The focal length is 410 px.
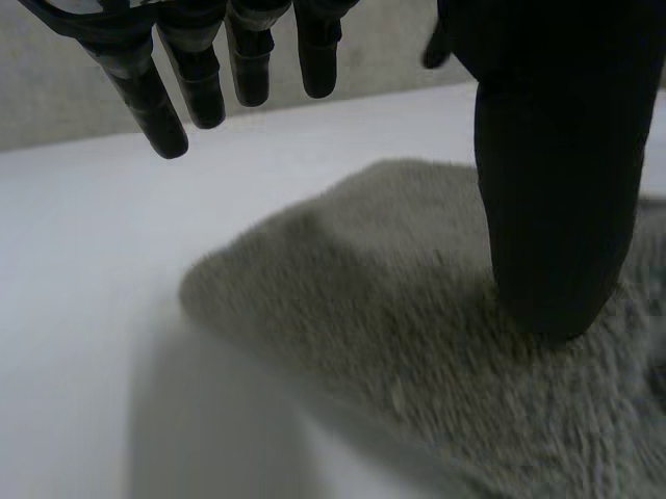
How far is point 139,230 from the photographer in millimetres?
338

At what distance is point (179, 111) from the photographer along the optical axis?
666mm

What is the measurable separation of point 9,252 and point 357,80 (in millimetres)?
616

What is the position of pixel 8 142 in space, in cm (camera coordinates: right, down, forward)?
(-48.8, -16.6, 60.8)

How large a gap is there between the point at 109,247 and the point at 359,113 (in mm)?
477

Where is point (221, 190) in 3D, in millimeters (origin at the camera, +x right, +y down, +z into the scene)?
(-111, -61, 402)

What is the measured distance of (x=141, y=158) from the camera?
20.59 inches

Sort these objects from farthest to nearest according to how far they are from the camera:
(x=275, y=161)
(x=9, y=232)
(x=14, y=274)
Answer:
(x=275, y=161)
(x=9, y=232)
(x=14, y=274)

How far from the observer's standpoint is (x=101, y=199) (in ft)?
1.333

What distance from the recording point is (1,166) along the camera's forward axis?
54.0 cm

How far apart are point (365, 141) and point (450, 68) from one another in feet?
1.321

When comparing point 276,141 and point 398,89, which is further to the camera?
point 398,89

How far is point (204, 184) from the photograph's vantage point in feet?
1.383

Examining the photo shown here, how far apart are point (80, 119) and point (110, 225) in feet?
1.265

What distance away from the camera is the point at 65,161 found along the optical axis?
53.5 centimetres

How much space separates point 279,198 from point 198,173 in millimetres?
126

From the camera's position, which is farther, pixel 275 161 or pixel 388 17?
pixel 388 17

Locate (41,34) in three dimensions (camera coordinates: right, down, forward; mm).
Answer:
(-407, -304, 564)

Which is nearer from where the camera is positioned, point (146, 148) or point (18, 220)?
point (18, 220)

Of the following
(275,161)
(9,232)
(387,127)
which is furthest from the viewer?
(387,127)

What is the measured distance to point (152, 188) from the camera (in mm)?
420

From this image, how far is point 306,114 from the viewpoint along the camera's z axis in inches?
26.67

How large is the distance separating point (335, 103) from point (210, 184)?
15.59 inches
